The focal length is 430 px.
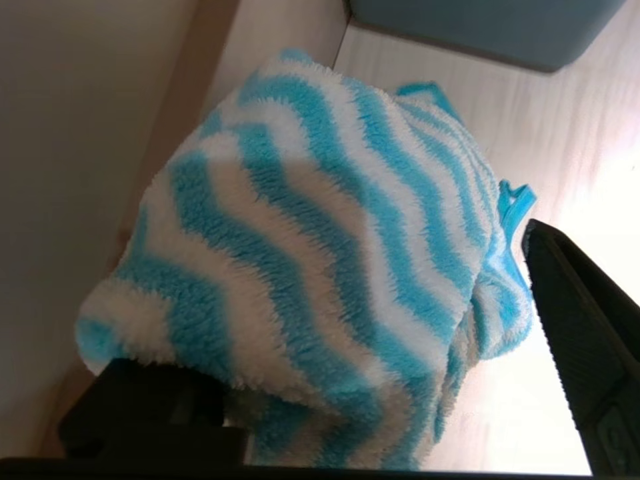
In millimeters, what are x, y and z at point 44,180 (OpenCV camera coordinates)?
(-79, -17, 131)

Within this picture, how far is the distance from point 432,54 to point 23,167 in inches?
10.57

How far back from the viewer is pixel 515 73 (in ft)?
0.973

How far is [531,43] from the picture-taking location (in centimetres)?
26.2

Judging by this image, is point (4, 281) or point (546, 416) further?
point (546, 416)

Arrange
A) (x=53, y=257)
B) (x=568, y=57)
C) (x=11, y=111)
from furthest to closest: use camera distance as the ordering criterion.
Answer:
1. (x=568, y=57)
2. (x=53, y=257)
3. (x=11, y=111)

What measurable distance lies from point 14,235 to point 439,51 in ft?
0.921

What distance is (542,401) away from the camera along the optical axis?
275 millimetres

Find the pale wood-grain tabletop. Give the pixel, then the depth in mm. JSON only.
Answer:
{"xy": [625, 133], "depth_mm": 283}

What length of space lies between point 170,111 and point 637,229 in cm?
29.4

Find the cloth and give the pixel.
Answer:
(324, 253)

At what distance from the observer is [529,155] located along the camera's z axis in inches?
11.49

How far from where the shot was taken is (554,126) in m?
0.291

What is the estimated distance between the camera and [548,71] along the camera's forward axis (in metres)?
0.293

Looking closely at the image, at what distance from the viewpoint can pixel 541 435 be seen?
10.77 inches

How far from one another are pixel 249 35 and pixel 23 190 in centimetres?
10.9

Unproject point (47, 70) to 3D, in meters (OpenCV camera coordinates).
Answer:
(-0.072, -0.045, 0.121)

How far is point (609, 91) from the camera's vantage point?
288mm

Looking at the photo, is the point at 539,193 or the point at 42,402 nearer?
the point at 42,402
